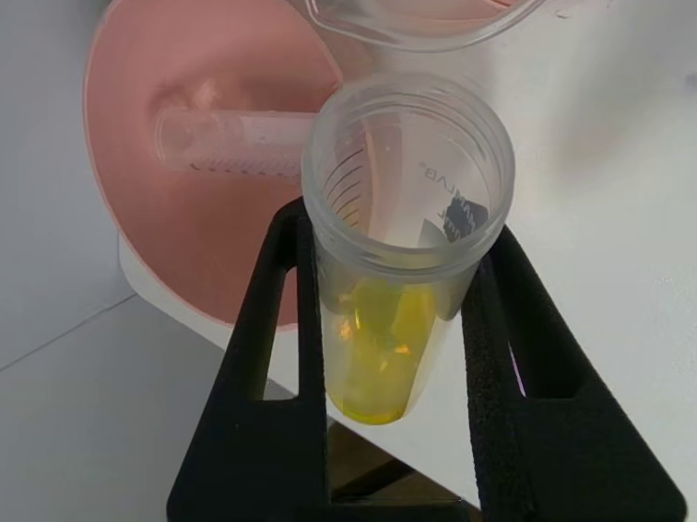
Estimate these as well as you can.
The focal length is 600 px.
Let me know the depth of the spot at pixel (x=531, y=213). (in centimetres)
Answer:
about 25.8 cm
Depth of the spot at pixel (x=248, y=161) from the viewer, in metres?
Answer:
about 0.267 m
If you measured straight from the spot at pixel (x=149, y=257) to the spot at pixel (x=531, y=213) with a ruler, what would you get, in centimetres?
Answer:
about 17.7 cm
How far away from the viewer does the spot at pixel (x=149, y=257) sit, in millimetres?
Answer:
about 282 mm
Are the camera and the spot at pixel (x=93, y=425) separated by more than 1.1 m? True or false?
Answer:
false
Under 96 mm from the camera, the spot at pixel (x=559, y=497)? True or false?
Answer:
true
